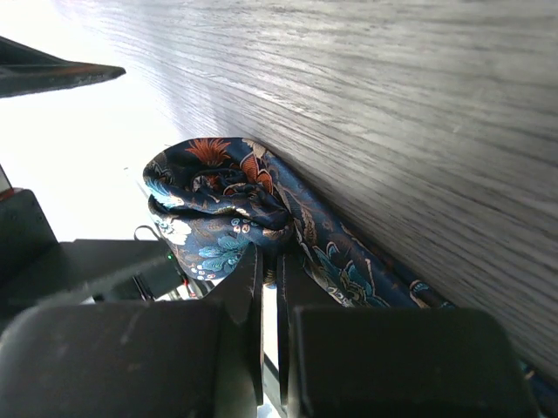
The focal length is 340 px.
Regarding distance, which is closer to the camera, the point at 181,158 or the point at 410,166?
the point at 410,166

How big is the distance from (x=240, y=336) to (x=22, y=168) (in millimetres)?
750

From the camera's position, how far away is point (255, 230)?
124mm

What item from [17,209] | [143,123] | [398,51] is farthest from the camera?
[143,123]

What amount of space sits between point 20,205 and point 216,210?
0.132 m

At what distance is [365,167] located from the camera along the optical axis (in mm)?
94

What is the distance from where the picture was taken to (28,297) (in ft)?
0.551

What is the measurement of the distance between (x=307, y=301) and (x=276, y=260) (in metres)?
0.048

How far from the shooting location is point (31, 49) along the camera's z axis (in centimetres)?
15.3

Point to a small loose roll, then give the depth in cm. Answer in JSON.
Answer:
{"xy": [218, 204], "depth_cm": 12.9}

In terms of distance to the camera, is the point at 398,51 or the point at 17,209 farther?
the point at 17,209

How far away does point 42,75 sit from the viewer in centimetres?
13.0

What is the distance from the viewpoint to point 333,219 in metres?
0.111

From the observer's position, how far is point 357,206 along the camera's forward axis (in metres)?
0.106

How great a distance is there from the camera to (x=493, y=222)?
0.228 ft

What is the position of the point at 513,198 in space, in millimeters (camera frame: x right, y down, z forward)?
(44, -2, 64)

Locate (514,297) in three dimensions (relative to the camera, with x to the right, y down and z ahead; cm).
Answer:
(5.1, 1.9, 7.3)

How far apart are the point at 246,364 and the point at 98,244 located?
0.165 meters
